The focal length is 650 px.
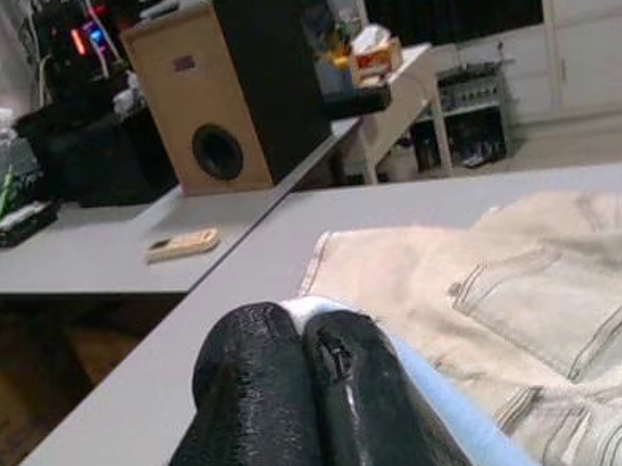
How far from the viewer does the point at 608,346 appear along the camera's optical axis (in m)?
0.548

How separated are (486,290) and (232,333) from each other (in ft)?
1.906

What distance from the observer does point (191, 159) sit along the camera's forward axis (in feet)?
3.987

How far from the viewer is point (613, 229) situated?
0.679 meters

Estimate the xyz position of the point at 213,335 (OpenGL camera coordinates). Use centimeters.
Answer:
(-1.4, -1.5, -9.1)

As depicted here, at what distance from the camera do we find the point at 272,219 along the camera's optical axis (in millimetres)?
1034

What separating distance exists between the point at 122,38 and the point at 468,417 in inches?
45.67

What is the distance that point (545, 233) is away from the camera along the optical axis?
711 mm

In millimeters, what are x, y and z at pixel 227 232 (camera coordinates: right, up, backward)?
(-137, 0, -1033)

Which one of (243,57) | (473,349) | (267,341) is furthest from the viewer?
(243,57)

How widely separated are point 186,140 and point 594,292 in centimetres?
80.5

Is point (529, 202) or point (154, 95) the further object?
point (154, 95)

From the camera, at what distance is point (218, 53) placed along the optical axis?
108.1 centimetres

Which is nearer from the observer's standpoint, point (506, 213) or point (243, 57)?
point (506, 213)

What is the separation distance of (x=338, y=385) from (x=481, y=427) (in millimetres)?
49

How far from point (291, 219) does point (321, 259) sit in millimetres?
242

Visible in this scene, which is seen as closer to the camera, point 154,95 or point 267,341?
point 267,341

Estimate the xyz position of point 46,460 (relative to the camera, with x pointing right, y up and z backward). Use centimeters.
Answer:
(-28.0, -24.2, -63.6)

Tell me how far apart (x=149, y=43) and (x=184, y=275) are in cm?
45.3

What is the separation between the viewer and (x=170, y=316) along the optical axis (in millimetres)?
846

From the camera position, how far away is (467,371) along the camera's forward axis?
1.848 ft

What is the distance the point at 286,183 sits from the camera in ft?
3.805

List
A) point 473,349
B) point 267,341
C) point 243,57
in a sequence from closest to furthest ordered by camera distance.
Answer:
point 267,341 → point 473,349 → point 243,57
